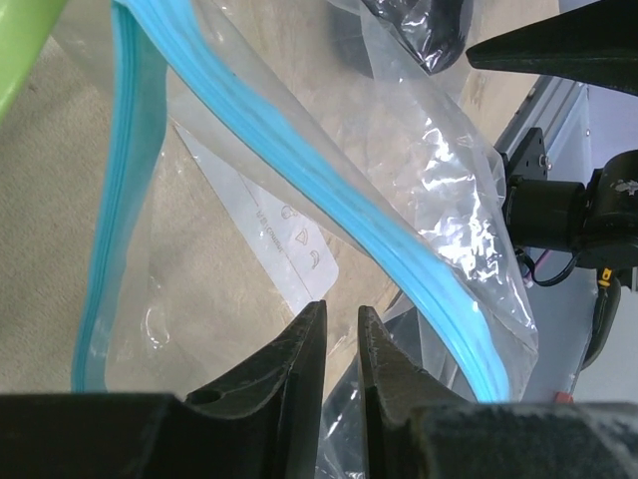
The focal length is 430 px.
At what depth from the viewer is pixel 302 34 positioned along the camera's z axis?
8.03 inches

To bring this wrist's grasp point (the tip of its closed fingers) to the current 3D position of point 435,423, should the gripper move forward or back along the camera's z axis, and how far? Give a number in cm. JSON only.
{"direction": "back", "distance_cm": 11.7}

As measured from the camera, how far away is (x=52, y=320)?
0.491 ft

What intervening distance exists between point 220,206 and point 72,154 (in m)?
0.06

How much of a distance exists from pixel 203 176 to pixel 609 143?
0.63 metres

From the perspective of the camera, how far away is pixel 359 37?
228mm

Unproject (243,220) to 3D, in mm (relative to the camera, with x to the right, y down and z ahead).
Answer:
(-33, -9, 197)

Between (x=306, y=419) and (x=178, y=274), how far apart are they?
0.337ft

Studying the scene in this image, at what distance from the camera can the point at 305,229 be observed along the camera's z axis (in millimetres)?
225

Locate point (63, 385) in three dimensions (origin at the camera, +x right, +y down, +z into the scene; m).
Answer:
(-0.087, 0.050, 0.155)

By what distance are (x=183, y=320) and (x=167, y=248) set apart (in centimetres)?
3.2

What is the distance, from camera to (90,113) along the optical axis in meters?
0.15

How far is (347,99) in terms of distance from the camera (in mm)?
231

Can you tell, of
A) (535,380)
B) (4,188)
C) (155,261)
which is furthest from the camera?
(535,380)

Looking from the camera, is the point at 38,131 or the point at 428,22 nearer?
the point at 38,131

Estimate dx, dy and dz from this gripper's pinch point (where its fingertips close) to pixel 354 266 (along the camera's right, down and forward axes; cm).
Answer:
(1.3, -0.9, 11.1)

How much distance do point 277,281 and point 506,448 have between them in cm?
19.1

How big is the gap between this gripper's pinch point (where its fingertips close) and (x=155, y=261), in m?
0.08

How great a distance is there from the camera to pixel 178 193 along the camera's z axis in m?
0.17

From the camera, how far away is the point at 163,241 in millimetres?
173

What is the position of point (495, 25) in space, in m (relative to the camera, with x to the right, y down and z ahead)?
(0.148, -0.180, 0.346)

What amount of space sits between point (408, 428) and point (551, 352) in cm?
66.7

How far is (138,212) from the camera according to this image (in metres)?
0.16

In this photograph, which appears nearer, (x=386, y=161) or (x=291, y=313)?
(x=291, y=313)

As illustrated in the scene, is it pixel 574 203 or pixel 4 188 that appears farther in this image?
pixel 574 203

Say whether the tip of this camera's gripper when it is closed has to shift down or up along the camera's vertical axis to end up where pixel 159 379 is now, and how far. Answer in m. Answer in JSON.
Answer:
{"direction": "down", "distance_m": 0.031}

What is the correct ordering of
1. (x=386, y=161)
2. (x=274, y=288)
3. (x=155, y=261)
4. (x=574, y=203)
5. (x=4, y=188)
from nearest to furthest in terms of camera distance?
(x=4, y=188)
(x=155, y=261)
(x=274, y=288)
(x=386, y=161)
(x=574, y=203)
